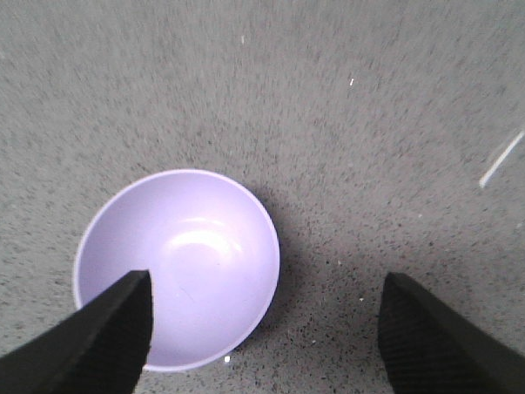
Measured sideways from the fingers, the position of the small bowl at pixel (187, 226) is 60 mm left.
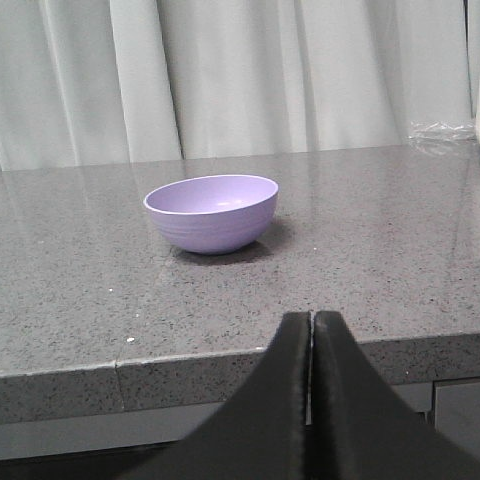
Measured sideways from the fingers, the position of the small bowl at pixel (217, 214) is 81 mm left.
